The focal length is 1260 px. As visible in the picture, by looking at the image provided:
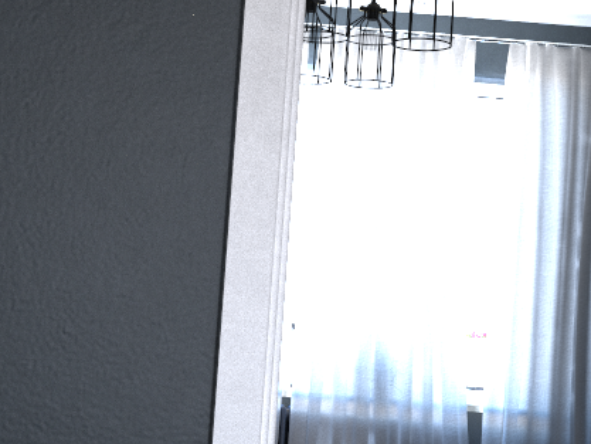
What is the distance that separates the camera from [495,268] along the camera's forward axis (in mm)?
6842

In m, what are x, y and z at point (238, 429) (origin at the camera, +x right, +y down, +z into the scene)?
(-0.09, 0.34, 2.05)

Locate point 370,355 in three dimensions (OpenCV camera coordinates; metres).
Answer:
(0.38, 0.70, 6.68)

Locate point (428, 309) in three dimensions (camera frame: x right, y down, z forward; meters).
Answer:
(0.69, 0.46, 6.71)

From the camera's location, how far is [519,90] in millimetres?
6918

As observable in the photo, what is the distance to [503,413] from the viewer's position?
268 inches

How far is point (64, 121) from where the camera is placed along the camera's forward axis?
2077 mm

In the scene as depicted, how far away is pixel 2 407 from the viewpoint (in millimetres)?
2038

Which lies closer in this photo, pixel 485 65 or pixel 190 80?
pixel 190 80

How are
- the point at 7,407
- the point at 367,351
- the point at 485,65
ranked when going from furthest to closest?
the point at 485,65
the point at 367,351
the point at 7,407

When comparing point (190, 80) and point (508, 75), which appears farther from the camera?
point (508, 75)

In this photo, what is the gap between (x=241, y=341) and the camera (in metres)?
2.06

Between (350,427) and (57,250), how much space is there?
15.7 feet

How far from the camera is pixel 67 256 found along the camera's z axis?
2.06 metres

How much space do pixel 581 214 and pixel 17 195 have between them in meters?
5.24

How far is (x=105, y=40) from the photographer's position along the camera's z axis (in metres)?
2.09

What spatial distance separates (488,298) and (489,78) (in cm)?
123

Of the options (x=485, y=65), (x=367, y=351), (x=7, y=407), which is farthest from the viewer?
(x=485, y=65)

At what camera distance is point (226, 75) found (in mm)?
2116

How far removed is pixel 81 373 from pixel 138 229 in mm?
257

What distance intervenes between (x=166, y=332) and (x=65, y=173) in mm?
314

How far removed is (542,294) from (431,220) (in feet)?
2.29

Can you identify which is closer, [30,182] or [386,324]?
[30,182]
